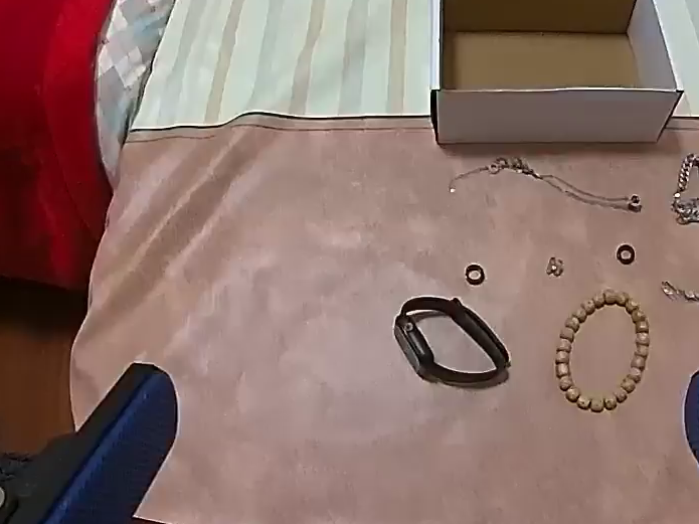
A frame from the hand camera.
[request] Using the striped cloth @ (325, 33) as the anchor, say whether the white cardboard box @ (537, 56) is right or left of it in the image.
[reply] Right.
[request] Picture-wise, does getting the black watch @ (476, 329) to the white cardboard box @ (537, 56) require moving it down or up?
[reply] Up.
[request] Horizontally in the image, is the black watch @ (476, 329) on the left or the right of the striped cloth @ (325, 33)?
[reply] Right.
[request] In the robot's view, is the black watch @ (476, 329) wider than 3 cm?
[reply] Yes.
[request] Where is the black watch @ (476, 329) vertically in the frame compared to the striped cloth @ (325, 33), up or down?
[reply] Down.
